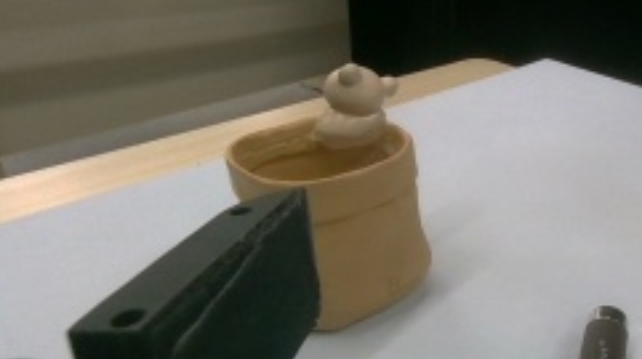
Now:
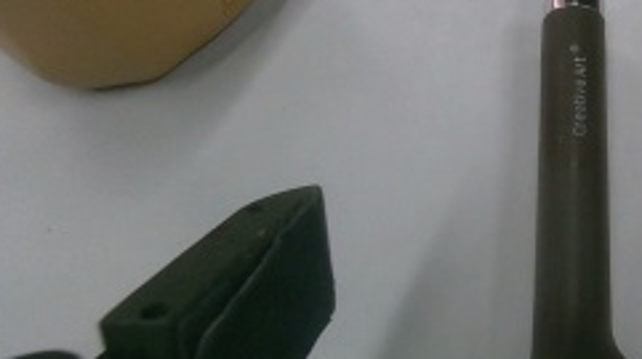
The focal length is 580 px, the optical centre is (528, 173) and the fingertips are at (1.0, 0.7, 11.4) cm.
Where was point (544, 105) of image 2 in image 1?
out of view
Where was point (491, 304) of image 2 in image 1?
out of view
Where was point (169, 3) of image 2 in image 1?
[363, 283]
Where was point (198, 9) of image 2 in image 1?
[375, 292]
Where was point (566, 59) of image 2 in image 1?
[595, 348]
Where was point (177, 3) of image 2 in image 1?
[367, 284]
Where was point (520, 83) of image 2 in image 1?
out of view
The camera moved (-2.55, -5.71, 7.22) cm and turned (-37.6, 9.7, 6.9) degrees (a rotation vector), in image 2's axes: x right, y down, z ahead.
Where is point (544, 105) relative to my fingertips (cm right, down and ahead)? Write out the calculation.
Match in image 1: out of view, so can't triangulate
Depth by eye ≈ 15.8 cm
Right of the camera = (x - centre x) * depth / focal length = (544 - 528) * 15.8 / 580 = 0.4 cm
Down from the camera = (y - centre y) * depth / focal length = (105 - 173) * 15.8 / 580 = -1.9 cm
From the fingertips = (right, down, depth) - fingertips = (0.4, -1.9, 15.8) - (1.0, 0.7, 11.4) = (-0.6, -2.6, 4.4) cm
Is that point where the fingertips would close? no
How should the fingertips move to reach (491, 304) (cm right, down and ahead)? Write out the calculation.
Match in image 1: out of view, so can't triangulate
Depth by eye ≈ 14.7 cm
Right of the camera = (x - centre x) * depth / focal length = (491 - 528) * 14.7 / 580 = -0.9 cm
Down from the camera = (y - centre y) * depth / focal length = (304 - 173) * 14.7 / 580 = 3.3 cm
From the fingertips = (right, down, depth) - fingertips = (-0.9, 3.3, 14.7) - (1.0, 0.7, 11.4) = (-1.9, 2.6, 3.3) cm
Is that point where the fingertips would close? no
